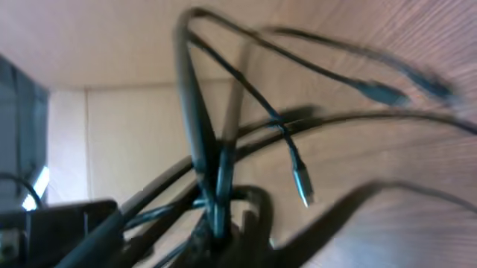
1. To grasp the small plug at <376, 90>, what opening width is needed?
1.2 inches.
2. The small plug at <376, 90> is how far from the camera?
15.8 inches.
